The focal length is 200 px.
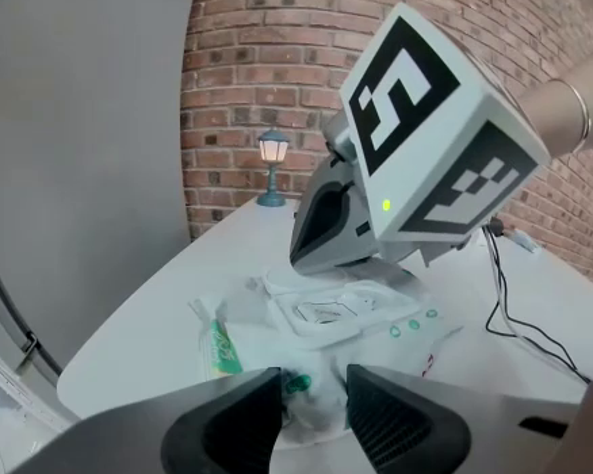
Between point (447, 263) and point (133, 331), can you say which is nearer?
point (133, 331)

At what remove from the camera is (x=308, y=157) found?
1.874 ft

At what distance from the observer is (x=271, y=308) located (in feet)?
0.430

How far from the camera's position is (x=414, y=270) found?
0.882 ft

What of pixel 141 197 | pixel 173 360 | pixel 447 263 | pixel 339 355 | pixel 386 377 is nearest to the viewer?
pixel 386 377

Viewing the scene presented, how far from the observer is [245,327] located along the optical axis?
12.1 centimetres

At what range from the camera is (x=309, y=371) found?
0.102m

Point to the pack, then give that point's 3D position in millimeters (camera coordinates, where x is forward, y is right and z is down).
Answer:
[335,312], at (125, 25, 49)

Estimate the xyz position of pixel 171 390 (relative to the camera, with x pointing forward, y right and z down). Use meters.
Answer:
(0.099, -0.084, 0.095)

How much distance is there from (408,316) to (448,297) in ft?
0.500

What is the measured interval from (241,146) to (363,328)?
58.8 cm

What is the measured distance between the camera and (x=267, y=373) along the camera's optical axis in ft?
0.284

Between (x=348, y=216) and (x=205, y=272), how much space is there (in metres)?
0.179

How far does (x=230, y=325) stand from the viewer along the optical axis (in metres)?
0.117

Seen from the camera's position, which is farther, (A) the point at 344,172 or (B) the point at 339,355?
(A) the point at 344,172

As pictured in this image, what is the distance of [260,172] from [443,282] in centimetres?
53.1

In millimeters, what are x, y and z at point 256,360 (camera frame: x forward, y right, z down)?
(110, -26, 75)

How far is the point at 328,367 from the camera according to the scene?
3.96 inches
